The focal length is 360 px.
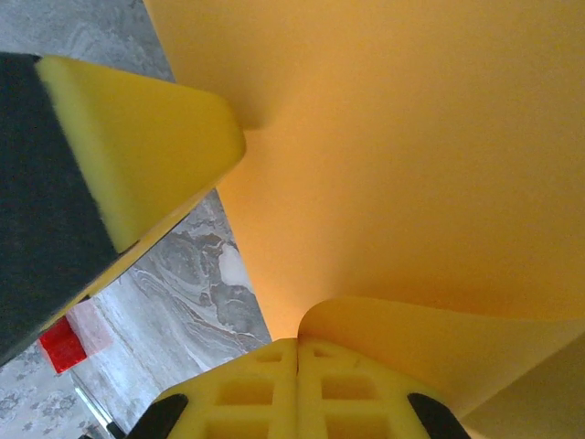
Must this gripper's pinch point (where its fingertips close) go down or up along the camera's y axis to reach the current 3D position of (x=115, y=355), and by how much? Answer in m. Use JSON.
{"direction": "down", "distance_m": 0.082}

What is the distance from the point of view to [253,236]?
0.11m

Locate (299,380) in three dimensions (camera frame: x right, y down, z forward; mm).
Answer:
(1, 31, 69)

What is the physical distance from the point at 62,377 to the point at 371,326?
2.297ft

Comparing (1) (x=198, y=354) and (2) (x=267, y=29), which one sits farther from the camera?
(1) (x=198, y=354)

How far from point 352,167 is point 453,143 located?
2.2 cm

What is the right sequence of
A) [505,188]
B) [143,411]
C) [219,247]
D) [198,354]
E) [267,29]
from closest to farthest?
[505,188] < [267,29] < [219,247] < [198,354] < [143,411]

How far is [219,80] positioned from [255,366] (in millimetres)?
73

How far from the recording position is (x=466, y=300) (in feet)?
0.23

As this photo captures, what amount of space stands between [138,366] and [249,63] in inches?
10.05

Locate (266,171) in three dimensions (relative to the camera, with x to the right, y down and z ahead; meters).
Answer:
(-0.007, -0.013, 0.096)

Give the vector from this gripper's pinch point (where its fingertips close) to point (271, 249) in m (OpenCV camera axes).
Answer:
(-0.007, -0.027, 0.012)

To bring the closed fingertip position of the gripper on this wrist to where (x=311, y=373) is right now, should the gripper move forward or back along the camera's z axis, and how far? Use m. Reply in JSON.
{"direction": "back", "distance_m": 0.023}

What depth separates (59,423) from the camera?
59.8 cm

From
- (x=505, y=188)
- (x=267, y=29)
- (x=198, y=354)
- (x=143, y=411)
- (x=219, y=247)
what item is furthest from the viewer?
(x=143, y=411)

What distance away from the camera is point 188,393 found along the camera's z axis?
2.52 inches

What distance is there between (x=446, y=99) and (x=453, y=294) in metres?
0.04

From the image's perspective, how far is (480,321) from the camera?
0.216 feet

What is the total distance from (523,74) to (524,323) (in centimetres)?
4.1

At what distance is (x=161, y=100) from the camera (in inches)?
2.80

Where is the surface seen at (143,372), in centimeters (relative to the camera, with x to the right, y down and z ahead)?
(-11.1, 11.3, 26.2)

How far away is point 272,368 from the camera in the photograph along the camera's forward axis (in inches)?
2.88

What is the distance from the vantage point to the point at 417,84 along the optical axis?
0.06 metres

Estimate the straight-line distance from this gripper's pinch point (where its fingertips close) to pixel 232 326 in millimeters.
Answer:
54

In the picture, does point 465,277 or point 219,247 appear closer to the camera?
point 465,277

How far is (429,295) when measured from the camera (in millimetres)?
76

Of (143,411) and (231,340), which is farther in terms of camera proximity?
(143,411)
